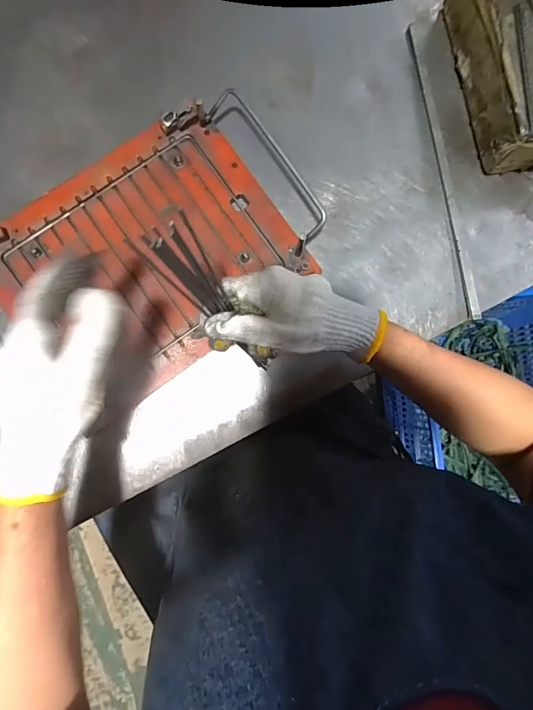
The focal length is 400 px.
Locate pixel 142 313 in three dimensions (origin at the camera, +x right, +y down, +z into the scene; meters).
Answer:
(-0.133, -0.045, 0.424)

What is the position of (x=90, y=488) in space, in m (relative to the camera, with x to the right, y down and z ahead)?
(-0.188, 0.144, 0.424)

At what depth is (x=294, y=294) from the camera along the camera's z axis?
12.16 inches

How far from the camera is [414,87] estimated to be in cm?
46.6

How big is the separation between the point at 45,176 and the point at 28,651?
0.43 metres

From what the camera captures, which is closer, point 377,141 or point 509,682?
point 509,682

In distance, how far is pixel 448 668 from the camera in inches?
6.84

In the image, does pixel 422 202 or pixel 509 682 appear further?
pixel 422 202

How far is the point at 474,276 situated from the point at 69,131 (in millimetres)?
483

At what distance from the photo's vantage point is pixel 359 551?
0.24 m

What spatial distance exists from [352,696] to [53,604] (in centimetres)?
21.7

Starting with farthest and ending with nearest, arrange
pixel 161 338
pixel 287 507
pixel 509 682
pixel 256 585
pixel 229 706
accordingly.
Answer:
pixel 161 338
pixel 287 507
pixel 256 585
pixel 229 706
pixel 509 682

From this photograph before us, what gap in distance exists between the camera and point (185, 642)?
233mm

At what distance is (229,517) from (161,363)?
17.6cm

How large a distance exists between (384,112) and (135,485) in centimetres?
51.0

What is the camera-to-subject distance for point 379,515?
0.836ft

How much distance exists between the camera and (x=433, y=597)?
20.2cm

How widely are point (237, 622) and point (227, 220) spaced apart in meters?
0.37

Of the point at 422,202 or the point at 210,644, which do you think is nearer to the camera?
the point at 210,644

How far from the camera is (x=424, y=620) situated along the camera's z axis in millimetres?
193

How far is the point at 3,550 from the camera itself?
26.2 centimetres

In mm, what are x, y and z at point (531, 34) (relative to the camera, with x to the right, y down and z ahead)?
(317, -383, 474)

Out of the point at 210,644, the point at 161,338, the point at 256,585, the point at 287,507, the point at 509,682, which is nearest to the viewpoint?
the point at 509,682
